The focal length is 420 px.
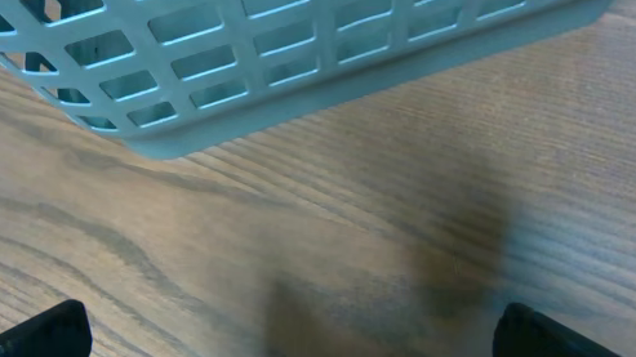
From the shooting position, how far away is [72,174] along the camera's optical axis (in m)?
0.24

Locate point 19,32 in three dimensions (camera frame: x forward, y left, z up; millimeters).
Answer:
(134, 101, 49)

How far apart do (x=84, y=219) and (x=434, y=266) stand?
0.618 ft

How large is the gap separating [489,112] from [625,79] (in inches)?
2.95

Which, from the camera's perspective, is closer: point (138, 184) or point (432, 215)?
point (432, 215)

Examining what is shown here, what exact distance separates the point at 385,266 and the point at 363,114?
90 mm

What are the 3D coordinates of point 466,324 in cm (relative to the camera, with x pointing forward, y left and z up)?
(18.3, -6.3, -6.2)

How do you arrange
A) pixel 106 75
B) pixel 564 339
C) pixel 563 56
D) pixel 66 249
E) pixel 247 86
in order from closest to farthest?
pixel 564 339, pixel 106 75, pixel 247 86, pixel 66 249, pixel 563 56

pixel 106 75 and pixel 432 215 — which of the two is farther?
pixel 432 215

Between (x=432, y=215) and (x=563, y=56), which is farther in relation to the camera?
(x=563, y=56)

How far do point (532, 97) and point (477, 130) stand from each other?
38mm

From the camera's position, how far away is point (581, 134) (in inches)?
8.77

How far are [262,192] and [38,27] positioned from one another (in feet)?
0.41

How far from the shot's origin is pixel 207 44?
162 mm

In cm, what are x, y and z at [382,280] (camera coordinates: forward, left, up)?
(19.6, -2.9, -4.7)

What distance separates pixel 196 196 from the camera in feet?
0.75

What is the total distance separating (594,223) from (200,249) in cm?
18.8

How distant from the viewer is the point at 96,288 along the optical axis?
0.21 m

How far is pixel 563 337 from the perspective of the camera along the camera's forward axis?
0.08m

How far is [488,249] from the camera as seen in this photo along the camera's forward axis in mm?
198

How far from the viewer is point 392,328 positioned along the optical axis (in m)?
0.18

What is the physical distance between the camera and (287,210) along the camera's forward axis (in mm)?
218

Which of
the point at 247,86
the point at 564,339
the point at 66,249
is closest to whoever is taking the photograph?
the point at 564,339
